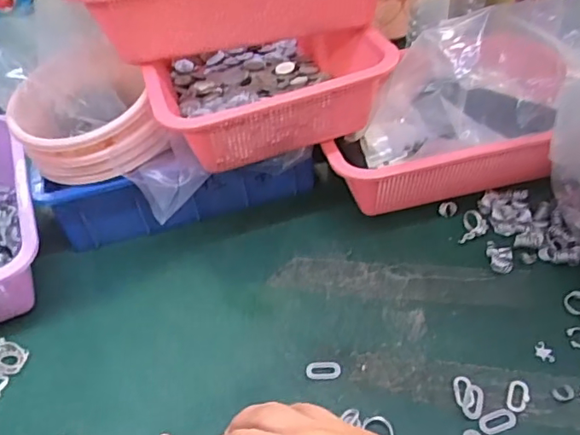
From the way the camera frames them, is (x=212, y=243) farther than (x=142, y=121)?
Yes

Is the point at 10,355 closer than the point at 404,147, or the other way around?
the point at 10,355

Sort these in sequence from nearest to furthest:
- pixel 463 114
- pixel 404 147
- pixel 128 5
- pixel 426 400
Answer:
pixel 426 400
pixel 128 5
pixel 463 114
pixel 404 147

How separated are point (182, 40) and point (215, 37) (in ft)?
0.10

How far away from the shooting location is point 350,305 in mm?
500

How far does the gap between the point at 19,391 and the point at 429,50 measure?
474 millimetres

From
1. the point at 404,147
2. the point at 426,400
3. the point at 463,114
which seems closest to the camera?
the point at 426,400

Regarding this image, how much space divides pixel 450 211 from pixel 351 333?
17.1 centimetres

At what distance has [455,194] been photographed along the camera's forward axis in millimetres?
562

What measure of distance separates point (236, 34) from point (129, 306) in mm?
273

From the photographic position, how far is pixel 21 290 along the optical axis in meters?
0.52

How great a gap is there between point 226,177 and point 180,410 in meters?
0.24

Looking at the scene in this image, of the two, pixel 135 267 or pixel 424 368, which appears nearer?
pixel 424 368

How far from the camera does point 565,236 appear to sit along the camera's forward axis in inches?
20.15

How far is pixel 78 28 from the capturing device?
0.56 meters

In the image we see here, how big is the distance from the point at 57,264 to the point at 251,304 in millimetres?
214

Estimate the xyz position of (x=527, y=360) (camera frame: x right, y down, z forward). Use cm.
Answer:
(18.4, 11.1, 44.0)

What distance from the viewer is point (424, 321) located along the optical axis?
479mm

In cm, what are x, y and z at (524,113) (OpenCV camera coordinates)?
(20.1, -9.0, 48.7)

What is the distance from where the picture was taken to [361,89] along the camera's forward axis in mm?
515

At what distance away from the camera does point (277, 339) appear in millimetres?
481

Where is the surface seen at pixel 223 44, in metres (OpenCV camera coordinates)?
(-0.064, -0.165, 0.541)

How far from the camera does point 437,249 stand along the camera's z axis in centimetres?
53.6
